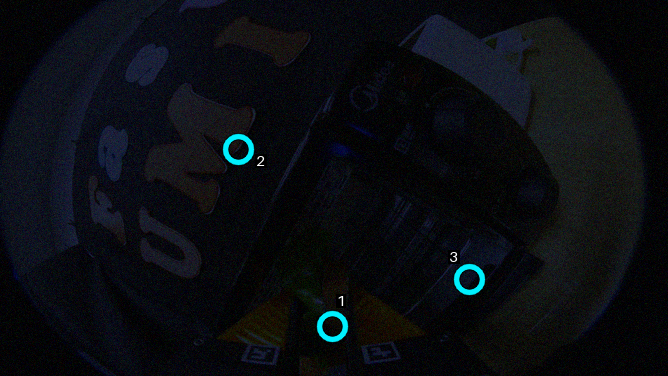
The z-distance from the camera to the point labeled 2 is 20 inches.
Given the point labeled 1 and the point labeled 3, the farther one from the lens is the point labeled 3.
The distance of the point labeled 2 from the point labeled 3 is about 22 inches.
